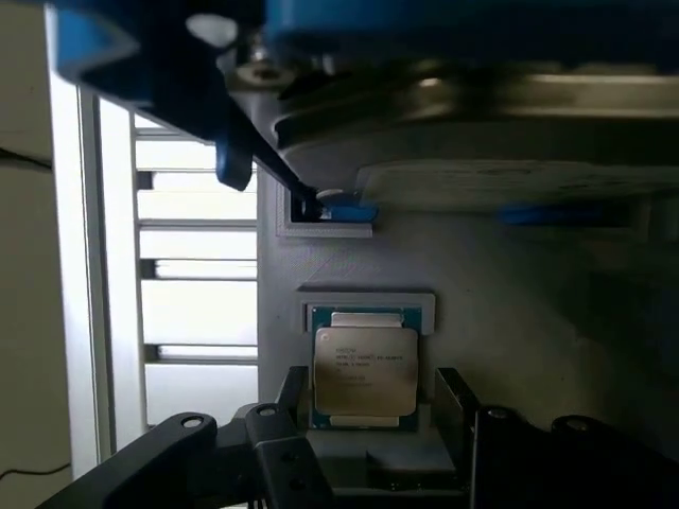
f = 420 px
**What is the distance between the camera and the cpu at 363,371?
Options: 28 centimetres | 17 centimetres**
17 centimetres

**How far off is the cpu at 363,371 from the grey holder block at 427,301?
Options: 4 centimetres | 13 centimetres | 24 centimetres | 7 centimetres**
4 centimetres

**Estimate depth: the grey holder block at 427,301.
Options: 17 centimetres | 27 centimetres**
17 centimetres

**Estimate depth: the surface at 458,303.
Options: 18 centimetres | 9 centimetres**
18 centimetres

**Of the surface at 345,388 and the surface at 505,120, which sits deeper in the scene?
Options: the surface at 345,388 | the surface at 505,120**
the surface at 345,388

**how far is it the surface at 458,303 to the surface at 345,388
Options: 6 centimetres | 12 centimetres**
6 centimetres

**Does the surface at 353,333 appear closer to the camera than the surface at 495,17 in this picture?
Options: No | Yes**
No

